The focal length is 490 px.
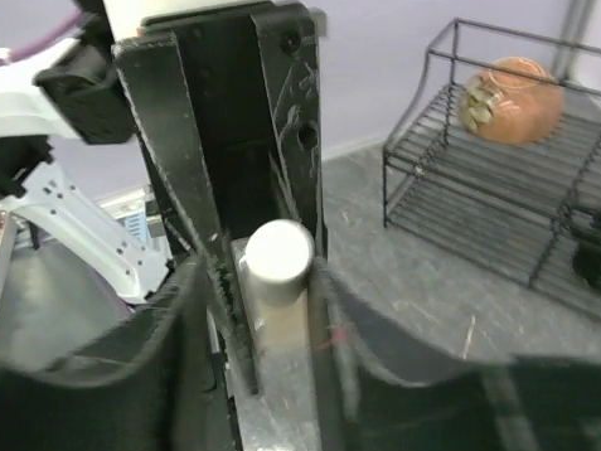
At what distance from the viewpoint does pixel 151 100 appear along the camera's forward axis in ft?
0.52

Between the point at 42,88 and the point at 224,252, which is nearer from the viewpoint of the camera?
the point at 224,252

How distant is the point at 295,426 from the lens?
62.0 centimetres

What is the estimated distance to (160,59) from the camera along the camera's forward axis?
157 millimetres

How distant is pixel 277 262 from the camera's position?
134mm

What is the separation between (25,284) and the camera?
0.81 m

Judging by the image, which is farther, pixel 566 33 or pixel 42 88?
pixel 566 33

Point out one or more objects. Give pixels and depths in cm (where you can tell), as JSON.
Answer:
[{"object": "cap", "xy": [279, 255], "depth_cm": 13.4}, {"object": "basket", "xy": [519, 192]}]

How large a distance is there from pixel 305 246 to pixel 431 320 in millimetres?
583

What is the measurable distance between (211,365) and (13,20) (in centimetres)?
54.2

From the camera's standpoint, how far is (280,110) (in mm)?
172

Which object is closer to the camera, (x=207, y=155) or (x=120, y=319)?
(x=207, y=155)

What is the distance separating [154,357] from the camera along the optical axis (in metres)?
0.08

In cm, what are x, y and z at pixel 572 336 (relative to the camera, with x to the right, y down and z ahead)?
(33.7, 13.8, 64.1)

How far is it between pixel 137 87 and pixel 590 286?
684 millimetres

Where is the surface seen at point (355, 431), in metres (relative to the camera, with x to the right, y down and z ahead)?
(0.008, 0.031, 0.077)

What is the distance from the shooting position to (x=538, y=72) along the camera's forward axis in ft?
2.07

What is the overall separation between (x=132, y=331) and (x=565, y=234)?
744 millimetres
